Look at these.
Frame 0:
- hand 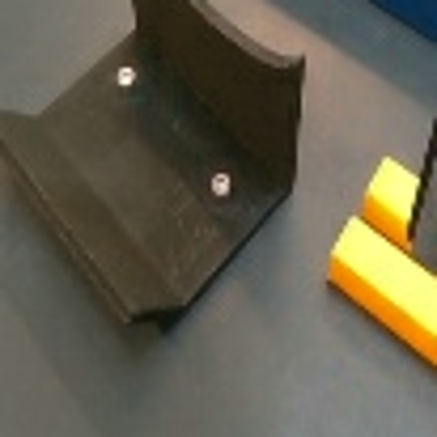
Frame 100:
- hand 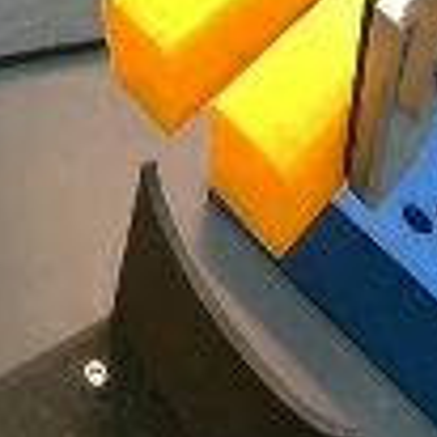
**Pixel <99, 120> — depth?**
~41.2 centimetres

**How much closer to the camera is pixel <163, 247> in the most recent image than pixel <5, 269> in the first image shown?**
5.3 centimetres

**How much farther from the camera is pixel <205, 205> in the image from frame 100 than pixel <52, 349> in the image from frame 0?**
8.3 centimetres

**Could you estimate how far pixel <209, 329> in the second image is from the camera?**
~26.5 centimetres

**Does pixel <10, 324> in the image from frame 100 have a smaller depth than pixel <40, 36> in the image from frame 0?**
yep

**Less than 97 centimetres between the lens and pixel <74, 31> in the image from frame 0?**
yep

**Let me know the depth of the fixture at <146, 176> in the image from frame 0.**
~34.1 centimetres

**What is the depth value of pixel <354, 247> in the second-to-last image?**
~30.5 centimetres

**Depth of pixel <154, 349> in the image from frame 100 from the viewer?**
~29.7 centimetres

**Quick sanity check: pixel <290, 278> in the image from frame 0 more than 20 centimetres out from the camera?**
yep

